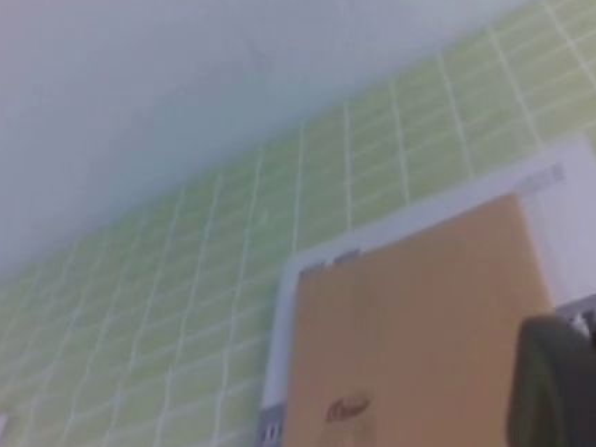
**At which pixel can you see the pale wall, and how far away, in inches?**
(98, 50), 29 inches

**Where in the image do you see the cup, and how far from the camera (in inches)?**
Not found

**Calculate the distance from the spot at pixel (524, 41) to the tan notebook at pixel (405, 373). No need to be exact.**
14 inches

